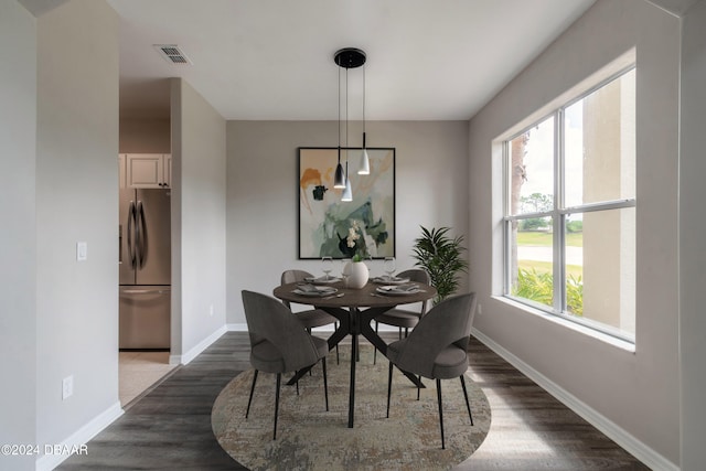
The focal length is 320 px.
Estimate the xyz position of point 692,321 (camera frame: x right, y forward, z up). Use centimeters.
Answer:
(127, 120, -32)

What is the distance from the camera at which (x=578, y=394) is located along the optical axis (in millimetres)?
2301

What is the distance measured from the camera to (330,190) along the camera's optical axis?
440cm

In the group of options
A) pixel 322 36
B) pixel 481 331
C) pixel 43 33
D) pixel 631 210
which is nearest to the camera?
pixel 43 33

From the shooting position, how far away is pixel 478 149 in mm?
4156

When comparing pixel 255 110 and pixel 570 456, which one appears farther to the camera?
pixel 255 110

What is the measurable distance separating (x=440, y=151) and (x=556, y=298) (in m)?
2.49

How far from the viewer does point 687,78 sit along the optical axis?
121cm

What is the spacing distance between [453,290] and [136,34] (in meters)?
3.93

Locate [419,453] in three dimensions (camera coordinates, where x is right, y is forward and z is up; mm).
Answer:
(381, 1825, -1248)

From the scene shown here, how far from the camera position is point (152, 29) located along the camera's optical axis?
2.46 metres

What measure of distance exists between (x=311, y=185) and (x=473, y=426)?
3.30 m

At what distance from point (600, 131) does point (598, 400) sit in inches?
73.3

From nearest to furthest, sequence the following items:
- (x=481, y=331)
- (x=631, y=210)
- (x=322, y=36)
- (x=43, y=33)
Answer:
(x=43, y=33) < (x=631, y=210) < (x=322, y=36) < (x=481, y=331)

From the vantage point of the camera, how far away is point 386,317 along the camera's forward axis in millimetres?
2949

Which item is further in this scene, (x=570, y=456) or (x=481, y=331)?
(x=481, y=331)

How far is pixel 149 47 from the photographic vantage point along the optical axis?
106 inches

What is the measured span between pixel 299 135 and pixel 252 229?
1466mm

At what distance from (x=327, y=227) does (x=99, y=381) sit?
2.84 m

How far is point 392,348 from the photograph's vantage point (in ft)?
6.81

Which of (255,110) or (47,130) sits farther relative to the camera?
(255,110)

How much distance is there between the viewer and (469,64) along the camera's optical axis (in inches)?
116

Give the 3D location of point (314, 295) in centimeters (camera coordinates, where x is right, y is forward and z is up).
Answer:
(-26, 215, -40)
